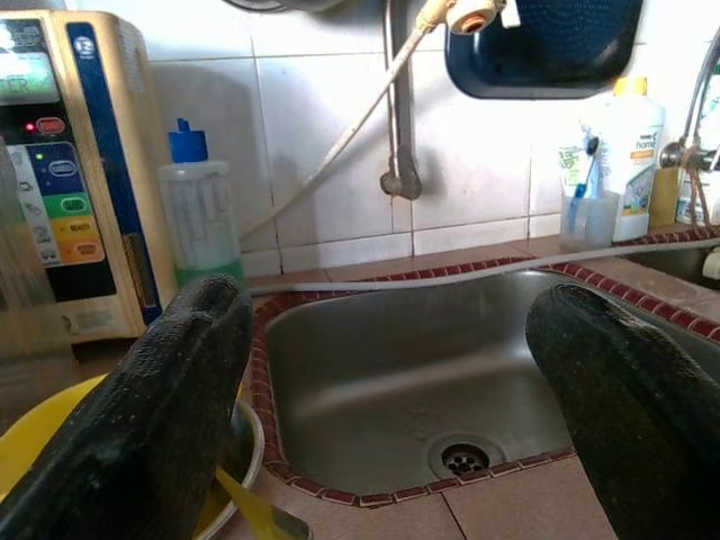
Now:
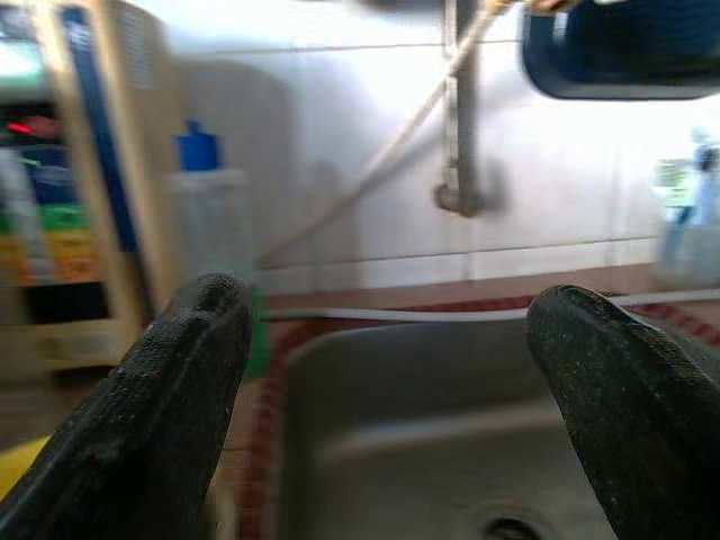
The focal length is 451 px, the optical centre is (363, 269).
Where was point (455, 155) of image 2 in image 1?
[395, 147]
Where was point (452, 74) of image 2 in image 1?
[393, 79]
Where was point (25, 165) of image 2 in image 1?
[33, 160]
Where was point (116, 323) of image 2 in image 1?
[117, 299]
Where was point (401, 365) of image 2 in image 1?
[361, 329]
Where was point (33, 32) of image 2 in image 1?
[41, 42]
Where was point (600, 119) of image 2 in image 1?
[512, 115]
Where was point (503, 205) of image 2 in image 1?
[438, 189]
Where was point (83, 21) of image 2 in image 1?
[85, 34]
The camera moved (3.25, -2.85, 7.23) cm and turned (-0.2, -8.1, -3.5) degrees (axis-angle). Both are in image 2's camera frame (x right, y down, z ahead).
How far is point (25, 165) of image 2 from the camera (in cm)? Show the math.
Match in image 1: (33, 160)
Lens distortion: small
Without the rotation = (33, 160) rotated by (0.2, 8.1, 3.5) degrees = (128, 151)
Parallax in x = 128 - 25 = 103 px
Pixels from centre = 128 - 363 = -235 px
Depth = (focal length × move right - pixels from centre × move ahead) / parallax = (451 × 3.25 - (-235) × 7.23) / 103 = (1465.75 - (-1699.05)) / 103 = 3164.8 / 103 = 30.7 cm
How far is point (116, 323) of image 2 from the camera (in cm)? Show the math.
Match in image 1: (117, 299)
Lens distortion: small
Without the rotation = (117, 299) rotated by (0.2, 8.1, 3.5) degrees = (193, 283)
Parallax in x = 193 - 116 = 77 px
Pixels from centre = 193 - 363 = -170 px
Depth = (focal length × move right - pixels from centre × move ahead) / parallax = (451 × 3.25 - (-170) × 7.23) / 77 = (1465.75 - (-1229.1)) / 77 = 2694.85 / 77 = 35.0 cm
